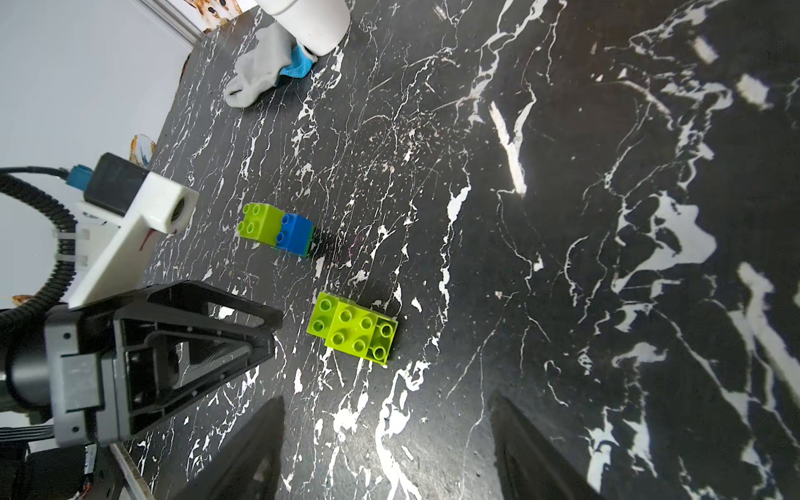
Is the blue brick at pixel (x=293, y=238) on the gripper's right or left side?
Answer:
left
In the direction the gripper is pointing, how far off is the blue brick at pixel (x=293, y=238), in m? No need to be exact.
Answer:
0.17
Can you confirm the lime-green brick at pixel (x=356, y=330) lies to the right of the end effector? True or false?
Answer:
False.
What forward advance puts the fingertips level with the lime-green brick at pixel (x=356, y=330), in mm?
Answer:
94
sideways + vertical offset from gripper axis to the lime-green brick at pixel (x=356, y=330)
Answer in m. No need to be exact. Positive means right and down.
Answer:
(-0.02, 0.05)
